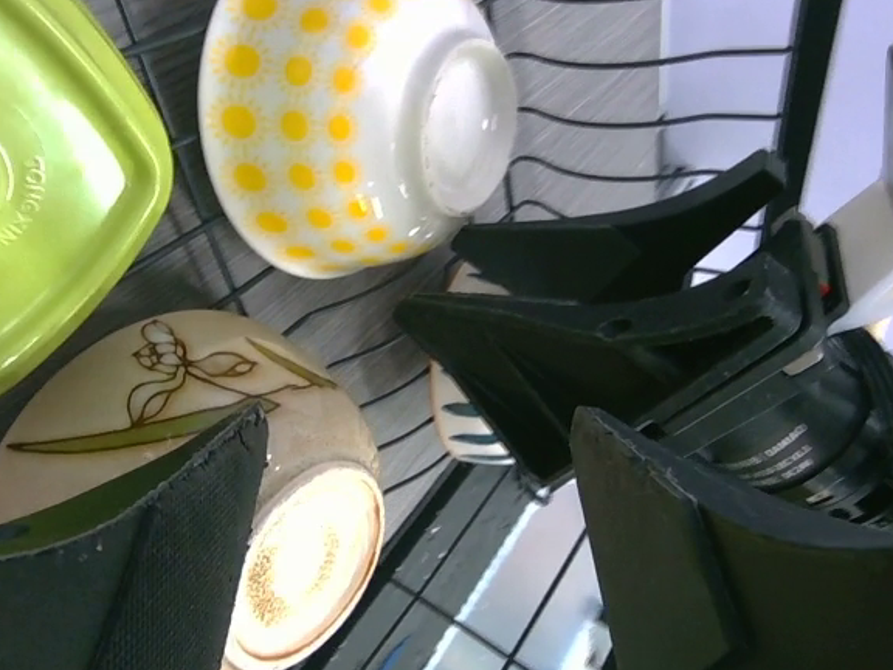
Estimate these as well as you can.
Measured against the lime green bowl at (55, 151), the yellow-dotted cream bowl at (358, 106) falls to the right in the image.
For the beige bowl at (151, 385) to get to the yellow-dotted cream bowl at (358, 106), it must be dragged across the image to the right.
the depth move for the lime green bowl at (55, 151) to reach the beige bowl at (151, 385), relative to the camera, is farther
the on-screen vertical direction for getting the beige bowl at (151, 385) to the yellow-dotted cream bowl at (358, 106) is up
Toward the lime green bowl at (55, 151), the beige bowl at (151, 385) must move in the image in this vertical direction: up.
